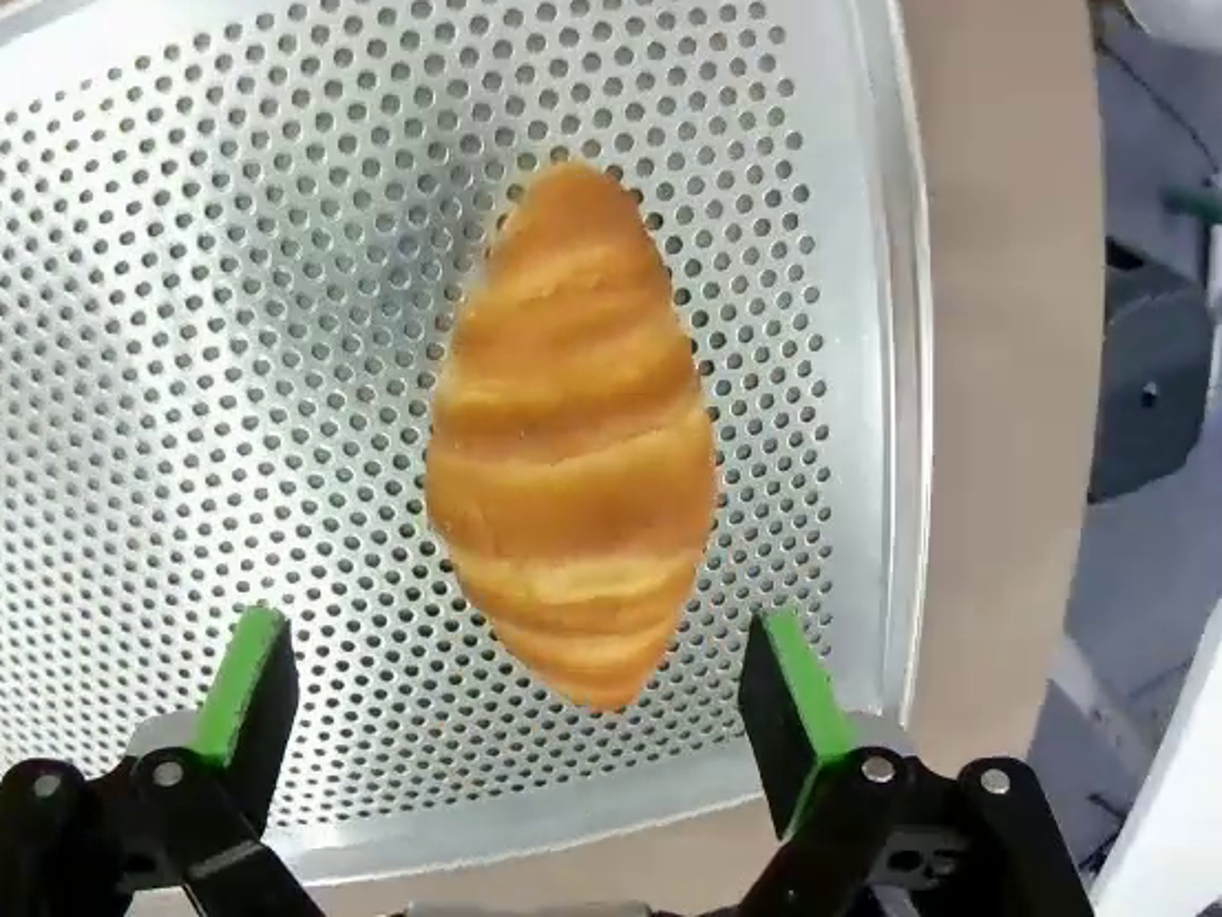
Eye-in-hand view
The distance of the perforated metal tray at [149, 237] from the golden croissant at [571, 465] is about 0.119 metres.
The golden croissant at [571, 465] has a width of 0.063 metres.
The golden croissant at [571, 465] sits 0.166 metres from the camera.
